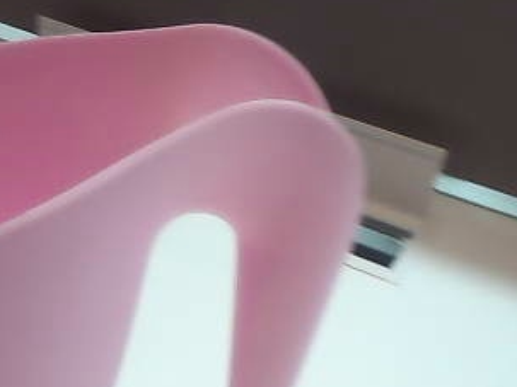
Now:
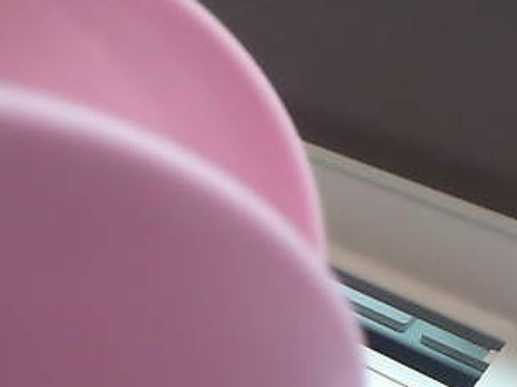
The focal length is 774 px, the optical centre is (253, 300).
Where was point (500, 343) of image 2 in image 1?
[412, 233]
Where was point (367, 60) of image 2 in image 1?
[300, 21]
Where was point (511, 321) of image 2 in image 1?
[419, 217]
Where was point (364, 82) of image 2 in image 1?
[298, 39]
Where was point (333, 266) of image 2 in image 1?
hidden
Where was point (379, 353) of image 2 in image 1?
hidden
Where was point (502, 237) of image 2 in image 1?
[409, 155]
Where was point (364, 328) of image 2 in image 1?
hidden
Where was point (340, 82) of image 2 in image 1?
[279, 39]
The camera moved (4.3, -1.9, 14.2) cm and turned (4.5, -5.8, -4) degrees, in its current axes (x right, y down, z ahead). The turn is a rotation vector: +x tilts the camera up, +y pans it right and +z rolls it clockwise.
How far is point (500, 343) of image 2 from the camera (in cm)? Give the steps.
In image 1: (412, 233)
Lens distortion: small
Corrected for the turn = (412, 233) rotated by (-4.5, 5.8, 4) degrees = (497, 307)
Disparity in y = 307 - 343 = -36 px
Pixels from centre = 307 - 300 = 7 px
Depth = (focal length * move down - pixels from centre * move ahead) / disparity = (774 * (-1.9) - 7 * 14.2) / (-36) = (-1470.6 - 99.4) / (-36) = -1570 / (-36) = 43.6 cm
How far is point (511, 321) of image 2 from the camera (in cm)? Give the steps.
In image 1: (419, 217)
Lens distortion: small
Corrected for the turn = (419, 217) rotated by (-4.5, 5.8, 4) degrees = (505, 291)
Disparity in y = 291 - 321 = -30 px
Pixels from centre = 291 - 300 = -9 px
Depth = (focal length * move down - pixels from centre * move ahead) / disparity = (774 * (-1.9) - (-9) * 14.2) / (-30) = (-1470.6 - (-127.8)) / (-30) = -1342.8 / (-30) = 44.8 cm
